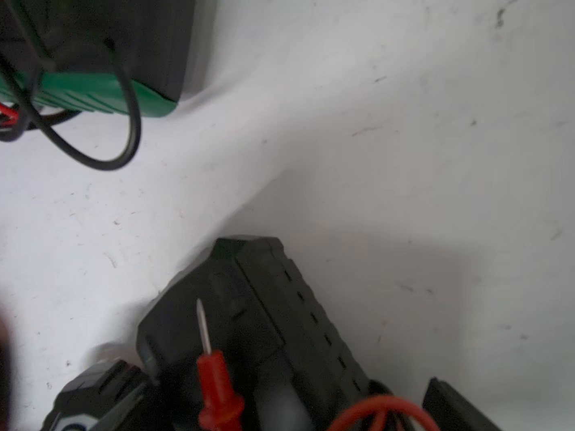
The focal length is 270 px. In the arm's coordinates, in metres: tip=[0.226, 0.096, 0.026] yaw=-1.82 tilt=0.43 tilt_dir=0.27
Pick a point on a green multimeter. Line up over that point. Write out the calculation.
Green multimeter: at (69, 90)
Spot straight below the gripper: (292, 395)
Offset right in the image: about -0.074 m
Offset up in the image: about 0.096 m
Image right, in the arm's axes = (cos(yaw), sin(yaw)) = (cos(-1.82), sin(-1.82)) = (-0.247, -0.969)
Image up, in the arm's axes = (-sin(yaw), cos(yaw)) = (0.969, -0.247)
Move = offset right * image right + offset up * image up = -0.074 * (-0.247, -0.969) + 0.096 * (0.969, -0.247) = (0.111, 0.048) m
Goal = tip + move = (0.226, 0.096) + (0.111, 0.048) = (0.337, 0.144) m
Length of the move = sqrt(0.111^2 + 0.048^2) = 0.121 m
Lined up already (within 0.02 m)? 0.121 >= 0.02, so no
